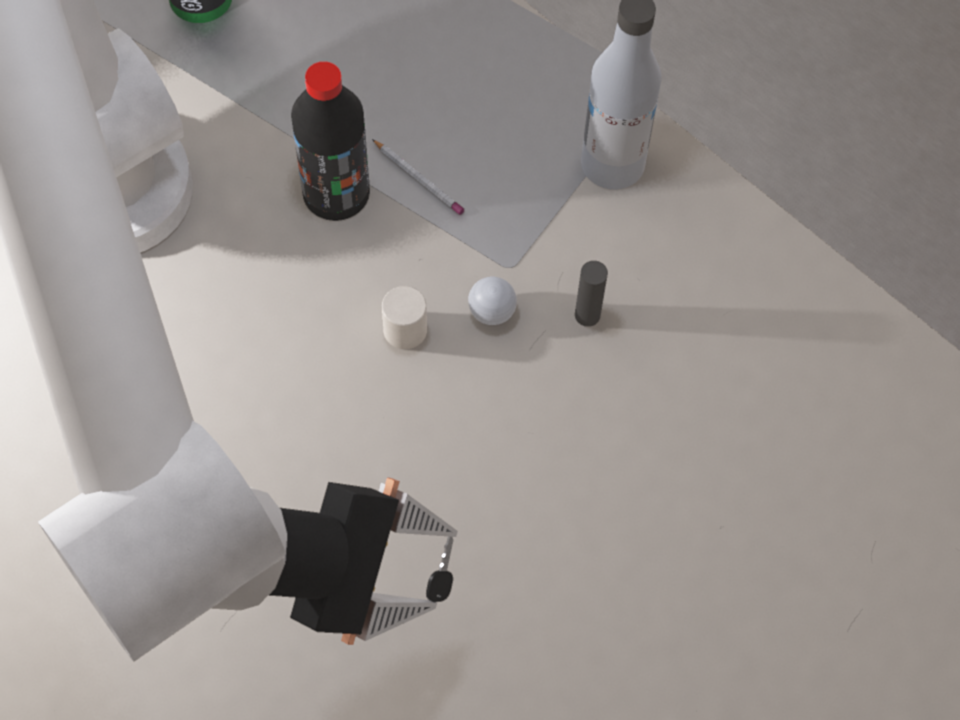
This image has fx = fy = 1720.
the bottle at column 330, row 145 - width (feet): 0.2
